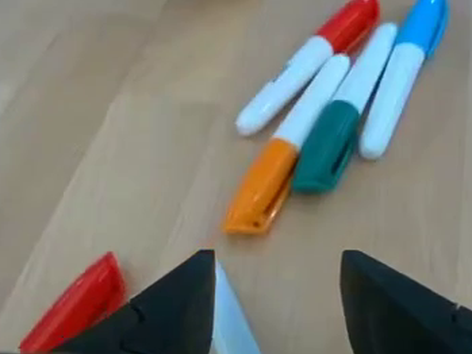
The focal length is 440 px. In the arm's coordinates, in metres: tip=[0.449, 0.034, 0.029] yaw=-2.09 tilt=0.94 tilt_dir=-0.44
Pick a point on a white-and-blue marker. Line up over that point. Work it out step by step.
White-and-blue marker: pixel (244, 353)
Spot straight below the gripper: (284, 312)
Error right in the image ≈ -0.012 m
Error up in the image ≈ -0.014 m
Image right, in the arm's axes = (cos(yaw), sin(yaw)) = (cos(-2.09), sin(-2.09)) = (-0.496, -0.868)
Image up, in the arm's axes = (-sin(yaw), cos(yaw)) = (0.868, -0.496)
Move = error right · image right + error up · image up = -0.012 · (-0.496, -0.868) + (-0.014) · (0.868, -0.496) = (-0.006, 0.017) m
Goal = tip + move = (0.449, 0.034) + (-0.006, 0.017) = (0.443, 0.051) m
Length of the move = √((-0.006)² + 0.017²) = 0.018 m
Lined up to begin with (within 0.02 m)? 0.018 < 0.02, so yes
